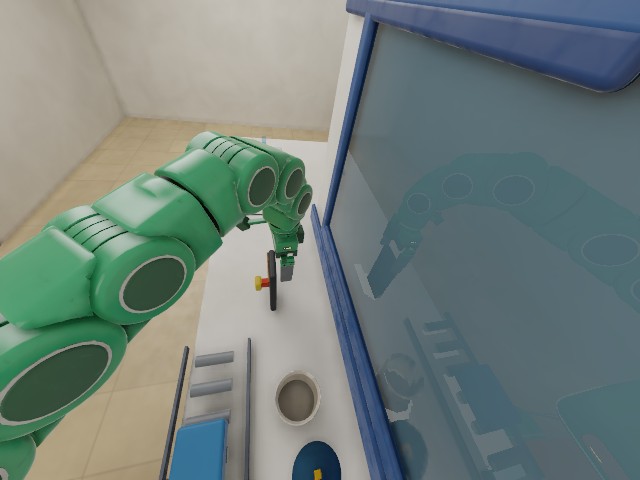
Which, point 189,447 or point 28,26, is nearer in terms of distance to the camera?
point 189,447

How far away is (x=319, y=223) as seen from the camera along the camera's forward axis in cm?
86.6

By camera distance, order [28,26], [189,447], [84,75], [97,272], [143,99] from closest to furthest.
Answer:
[97,272], [189,447], [28,26], [84,75], [143,99]

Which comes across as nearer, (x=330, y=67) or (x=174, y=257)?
(x=174, y=257)

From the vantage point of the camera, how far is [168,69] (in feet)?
9.047

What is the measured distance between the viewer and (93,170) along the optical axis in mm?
2199

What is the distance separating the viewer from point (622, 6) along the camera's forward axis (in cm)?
12.0

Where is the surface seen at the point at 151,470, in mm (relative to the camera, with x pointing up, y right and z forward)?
(-976, -713, 957)

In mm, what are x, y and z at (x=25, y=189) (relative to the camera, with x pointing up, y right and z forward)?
(383, -2233, 1715)

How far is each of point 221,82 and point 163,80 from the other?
68.5 cm

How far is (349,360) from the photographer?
566 millimetres

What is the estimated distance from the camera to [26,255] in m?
0.169

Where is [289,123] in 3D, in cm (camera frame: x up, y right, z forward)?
(179.0, -46.9, 347.5)

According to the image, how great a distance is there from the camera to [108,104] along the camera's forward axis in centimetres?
268.7

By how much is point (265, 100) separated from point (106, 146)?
1970mm

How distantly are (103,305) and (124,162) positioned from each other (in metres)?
3.005

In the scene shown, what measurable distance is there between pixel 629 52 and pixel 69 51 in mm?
3693

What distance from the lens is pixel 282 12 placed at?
8.454ft

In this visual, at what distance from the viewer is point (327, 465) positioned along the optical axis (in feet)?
1.662

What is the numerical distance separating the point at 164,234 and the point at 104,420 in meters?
1.463

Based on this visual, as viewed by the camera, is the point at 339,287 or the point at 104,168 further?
the point at 104,168

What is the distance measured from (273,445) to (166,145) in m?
3.198

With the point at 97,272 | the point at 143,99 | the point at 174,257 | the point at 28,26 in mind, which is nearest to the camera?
the point at 97,272
